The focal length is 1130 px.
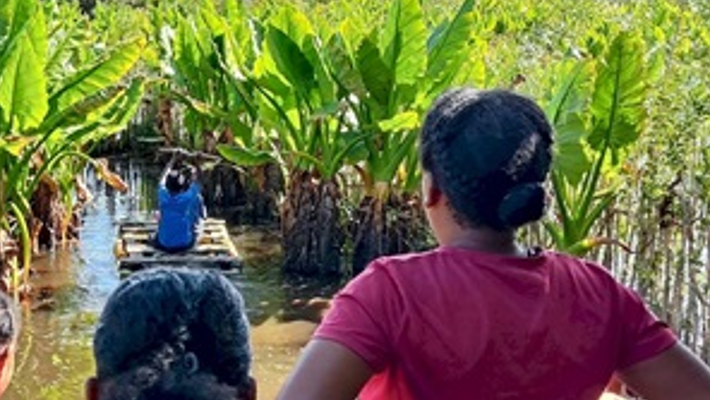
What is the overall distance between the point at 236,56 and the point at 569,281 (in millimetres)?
9620

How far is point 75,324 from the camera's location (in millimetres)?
8806

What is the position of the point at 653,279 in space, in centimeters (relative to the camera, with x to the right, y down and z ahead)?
(173, 46, 684)

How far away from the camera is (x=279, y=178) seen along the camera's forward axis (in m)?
13.4

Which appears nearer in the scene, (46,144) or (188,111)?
(46,144)

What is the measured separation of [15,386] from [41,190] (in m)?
3.53

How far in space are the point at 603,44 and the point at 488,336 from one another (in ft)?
29.8

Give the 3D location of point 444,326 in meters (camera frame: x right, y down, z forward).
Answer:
(0.14, 0.19, 1.76)

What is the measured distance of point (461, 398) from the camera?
179 cm

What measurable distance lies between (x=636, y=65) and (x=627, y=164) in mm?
1229

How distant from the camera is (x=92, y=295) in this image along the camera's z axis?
379 inches

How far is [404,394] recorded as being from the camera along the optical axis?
1824 mm

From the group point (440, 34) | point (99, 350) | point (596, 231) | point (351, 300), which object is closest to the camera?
point (99, 350)

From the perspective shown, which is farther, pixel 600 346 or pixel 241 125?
pixel 241 125

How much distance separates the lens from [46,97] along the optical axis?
824 cm

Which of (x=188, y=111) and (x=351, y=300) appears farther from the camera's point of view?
(x=188, y=111)

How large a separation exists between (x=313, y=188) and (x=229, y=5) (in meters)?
3.09

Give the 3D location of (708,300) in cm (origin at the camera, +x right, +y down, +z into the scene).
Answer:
(193, 55, 646)

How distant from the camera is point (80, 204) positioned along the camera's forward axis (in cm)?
1181

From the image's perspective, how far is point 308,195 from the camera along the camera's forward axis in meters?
10.5

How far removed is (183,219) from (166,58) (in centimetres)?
472

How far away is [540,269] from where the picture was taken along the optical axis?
6.03 feet

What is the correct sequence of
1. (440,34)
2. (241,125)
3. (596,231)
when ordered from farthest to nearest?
(241,125) → (440,34) → (596,231)
